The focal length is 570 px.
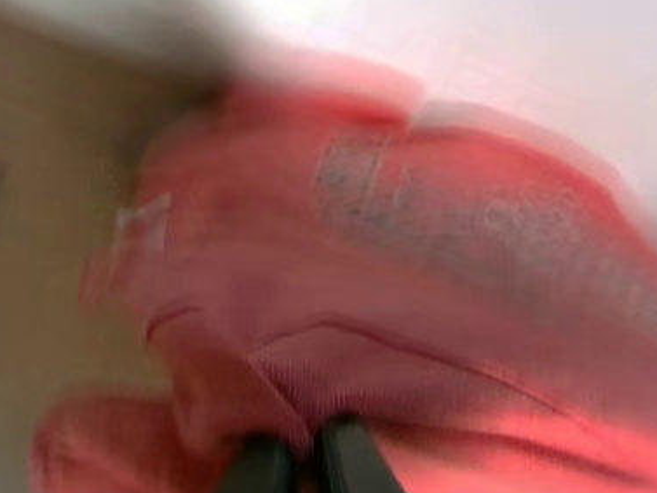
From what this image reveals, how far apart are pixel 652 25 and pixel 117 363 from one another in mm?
491

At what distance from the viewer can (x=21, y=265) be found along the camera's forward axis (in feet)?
1.411

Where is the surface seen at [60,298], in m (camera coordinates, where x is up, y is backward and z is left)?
(-0.041, -0.438, 0.212)

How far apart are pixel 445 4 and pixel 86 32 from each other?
316 mm

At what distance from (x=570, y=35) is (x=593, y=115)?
0.112m

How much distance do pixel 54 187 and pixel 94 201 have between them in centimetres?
3.3

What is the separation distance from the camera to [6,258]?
0.426 meters

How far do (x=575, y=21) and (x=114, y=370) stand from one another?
0.452m

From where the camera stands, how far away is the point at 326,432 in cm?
8.0

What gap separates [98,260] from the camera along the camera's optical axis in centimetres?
45.8

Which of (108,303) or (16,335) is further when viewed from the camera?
(108,303)

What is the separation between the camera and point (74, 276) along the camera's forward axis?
446mm

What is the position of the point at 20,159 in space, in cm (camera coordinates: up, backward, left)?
(7.1, -44.6, 25.1)

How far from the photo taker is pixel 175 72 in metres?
0.527

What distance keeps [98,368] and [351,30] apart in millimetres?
346

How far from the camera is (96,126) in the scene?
482mm

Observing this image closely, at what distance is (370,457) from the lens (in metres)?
0.071

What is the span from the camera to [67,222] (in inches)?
17.83

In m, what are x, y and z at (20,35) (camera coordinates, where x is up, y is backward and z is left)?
(0.182, -0.468, 0.266)

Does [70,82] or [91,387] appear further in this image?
[70,82]
